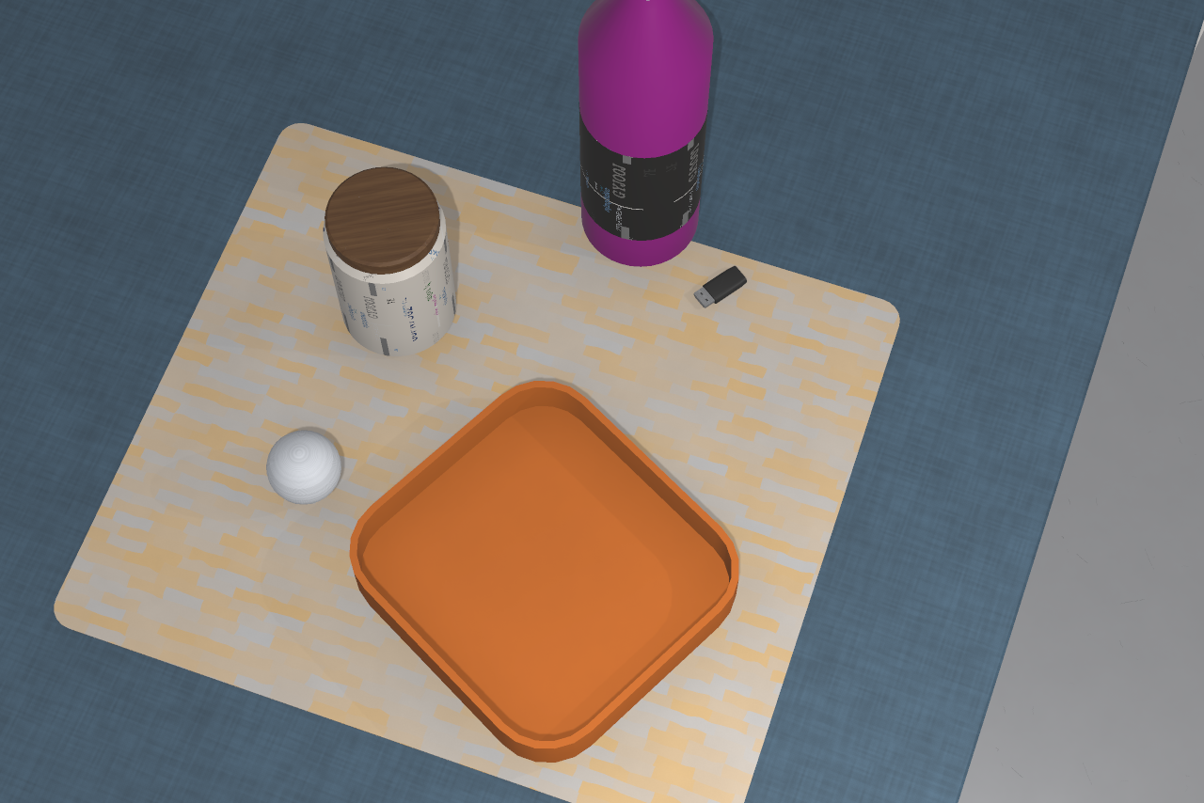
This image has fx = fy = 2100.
From the viewpoint of this photo, the tray at 545,570 is 1.46 m away.
From the viewpoint of this photo, the jar at 390,260 is 1.40 m away.
From the viewpoint of this photo, the ball at 303,467 is 1.44 m away.
From the viewpoint of this photo, the spot at pixel 170,742 is 1.41 m away.
From the viewpoint of this photo, the spot at pixel 579,439 is 1.50 m away.
From the viewpoint of this photo, the plug at 720,287 is 1.54 m away.
